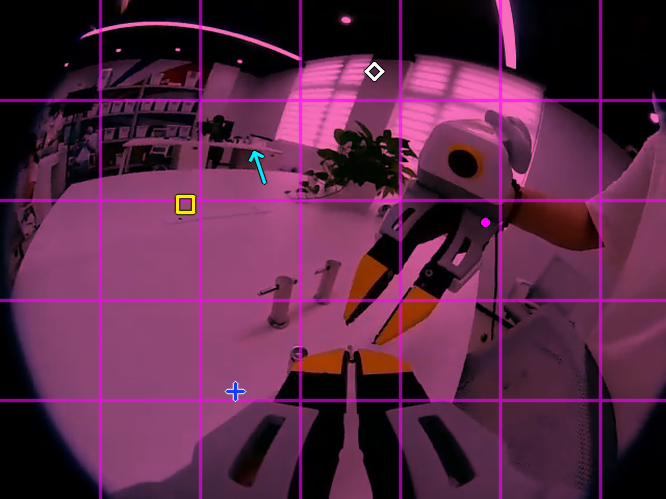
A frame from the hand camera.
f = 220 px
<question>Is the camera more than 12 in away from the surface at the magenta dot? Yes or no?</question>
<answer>No</answer>
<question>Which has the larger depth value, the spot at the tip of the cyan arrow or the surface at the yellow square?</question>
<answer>The spot at the tip of the cyan arrow</answer>
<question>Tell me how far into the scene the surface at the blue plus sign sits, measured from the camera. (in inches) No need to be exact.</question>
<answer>6 in</answer>
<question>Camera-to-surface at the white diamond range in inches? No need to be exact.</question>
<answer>92 in</answer>
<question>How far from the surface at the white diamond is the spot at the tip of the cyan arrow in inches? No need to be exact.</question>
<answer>87 in</answer>
